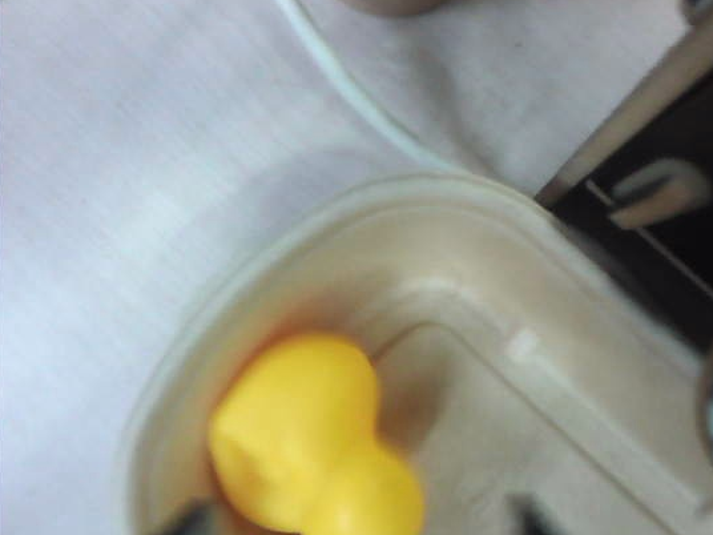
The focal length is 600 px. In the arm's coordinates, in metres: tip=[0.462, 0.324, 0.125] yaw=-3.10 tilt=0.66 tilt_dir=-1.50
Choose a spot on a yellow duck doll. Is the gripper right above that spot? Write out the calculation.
Yellow duck doll: at (314, 450)
Going straight down, the gripper lands at: (391, 456)
Offset right in the picture ≈ -0.017 m
Offset up in the picture ≈ 0.002 m
Picture right, in the arm's axes = (cos(yaw), sin(yaw)) = (cos(-3.10), sin(-3.10)) = (-0.999, -0.042)
Picture up, in the arm's axes = (-sin(yaw), cos(yaw)) = (0.042, -0.999)
Move = offset right · picture right + offset up · picture up = -0.017 · (-0.999, -0.042) + 0.002 · (0.042, -0.999) = (0.017, -0.001) m
Target = tip + move = (0.462, 0.324) + (0.017, -0.001) = (0.479, 0.323) m
Distance to move = √(0.017² + (-0.001)²) = 0.017 m
Lined up (within 0.02 m)? 0.017 < 0.02, so yes
